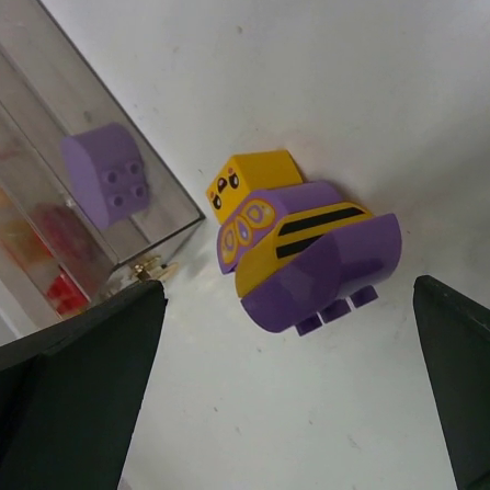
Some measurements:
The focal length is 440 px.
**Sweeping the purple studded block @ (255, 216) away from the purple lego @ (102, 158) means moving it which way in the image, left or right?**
Right.

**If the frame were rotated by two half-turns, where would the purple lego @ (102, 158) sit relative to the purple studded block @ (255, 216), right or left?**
Left.

